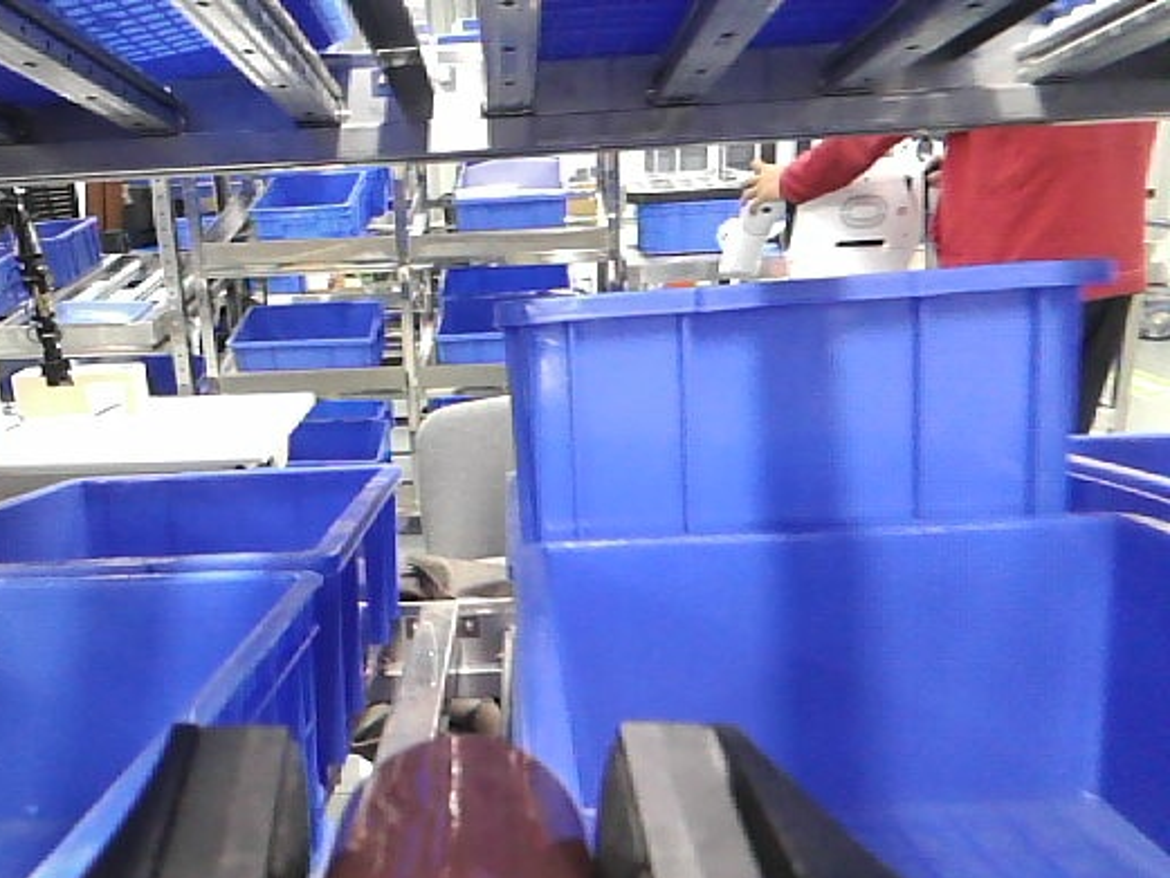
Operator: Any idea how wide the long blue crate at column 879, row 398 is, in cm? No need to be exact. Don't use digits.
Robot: Fourteen centimetres.
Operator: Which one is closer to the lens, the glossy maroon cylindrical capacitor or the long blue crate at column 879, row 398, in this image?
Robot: The glossy maroon cylindrical capacitor.
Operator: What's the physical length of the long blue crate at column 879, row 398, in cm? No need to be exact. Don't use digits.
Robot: Thirty-one centimetres.
